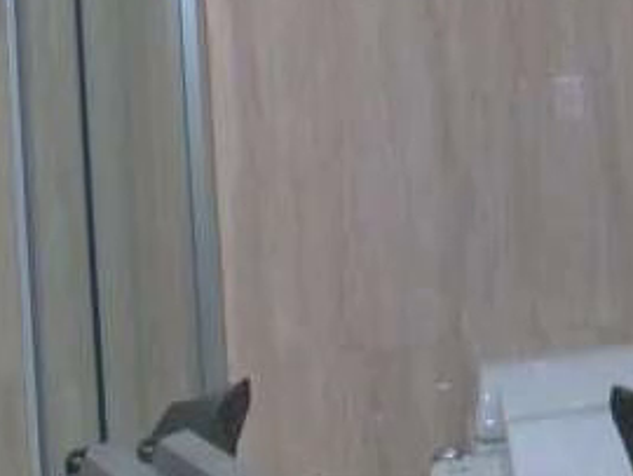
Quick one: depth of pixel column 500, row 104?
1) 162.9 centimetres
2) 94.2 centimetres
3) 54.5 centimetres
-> 2)
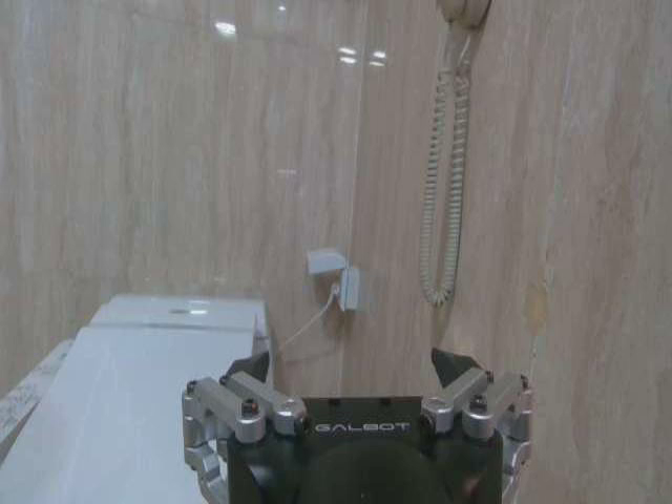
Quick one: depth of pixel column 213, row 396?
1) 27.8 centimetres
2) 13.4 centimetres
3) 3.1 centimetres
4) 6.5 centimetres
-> 2)
